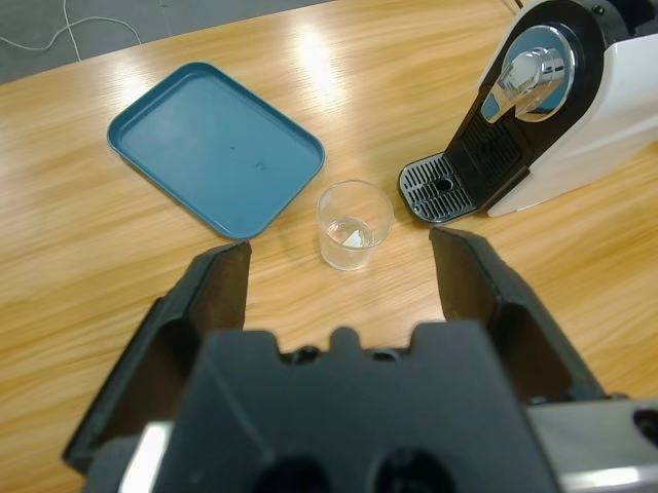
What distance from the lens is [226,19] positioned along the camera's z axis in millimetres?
1432

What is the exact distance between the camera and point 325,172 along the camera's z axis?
385 millimetres

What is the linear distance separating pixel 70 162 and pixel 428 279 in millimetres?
452

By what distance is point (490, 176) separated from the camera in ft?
1.045

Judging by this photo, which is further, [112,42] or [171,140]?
[112,42]

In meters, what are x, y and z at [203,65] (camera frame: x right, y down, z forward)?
(-0.179, -0.271, 0.409)

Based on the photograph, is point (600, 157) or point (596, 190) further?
point (596, 190)

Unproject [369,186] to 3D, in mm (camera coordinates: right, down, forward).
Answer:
(33, -79, 301)

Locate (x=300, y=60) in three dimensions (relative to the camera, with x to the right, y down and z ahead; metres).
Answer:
(-0.050, -0.294, 0.434)

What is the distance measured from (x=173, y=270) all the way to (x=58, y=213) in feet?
0.510

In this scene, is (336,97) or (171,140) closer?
(171,140)

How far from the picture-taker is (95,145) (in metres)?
0.374

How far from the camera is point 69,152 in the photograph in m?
0.369

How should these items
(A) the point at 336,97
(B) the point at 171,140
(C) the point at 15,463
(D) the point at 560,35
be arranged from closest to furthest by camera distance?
(D) the point at 560,35
(C) the point at 15,463
(B) the point at 171,140
(A) the point at 336,97

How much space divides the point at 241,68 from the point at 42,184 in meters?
0.289

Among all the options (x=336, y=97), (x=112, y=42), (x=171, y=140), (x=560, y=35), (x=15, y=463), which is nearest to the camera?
(x=560, y=35)

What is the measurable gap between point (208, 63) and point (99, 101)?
150 millimetres

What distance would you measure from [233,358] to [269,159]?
0.366 metres

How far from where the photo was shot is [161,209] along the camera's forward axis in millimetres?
357

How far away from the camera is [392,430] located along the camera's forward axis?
0.147 ft

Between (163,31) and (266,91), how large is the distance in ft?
4.843

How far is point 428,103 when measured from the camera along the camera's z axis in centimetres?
42.7

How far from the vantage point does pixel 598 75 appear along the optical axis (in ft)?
0.629
